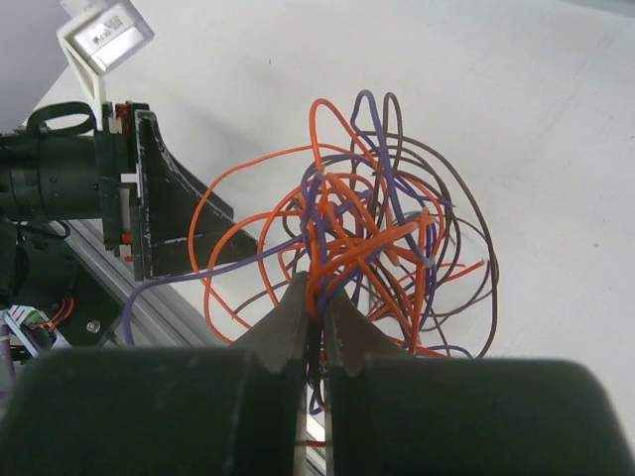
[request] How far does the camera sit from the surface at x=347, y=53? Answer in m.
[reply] 0.435
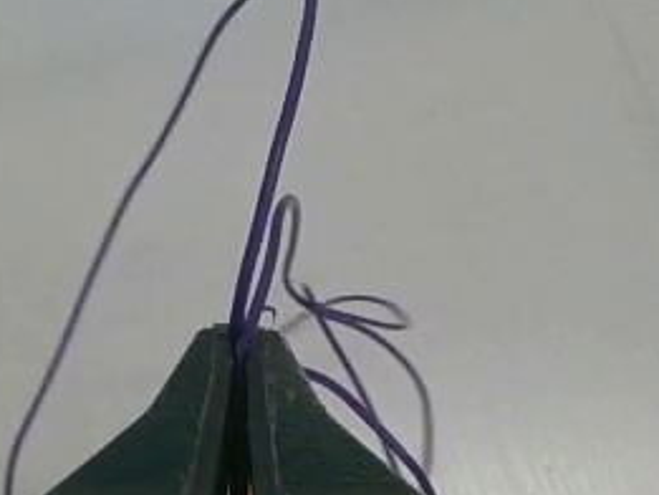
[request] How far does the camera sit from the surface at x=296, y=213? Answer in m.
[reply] 0.402
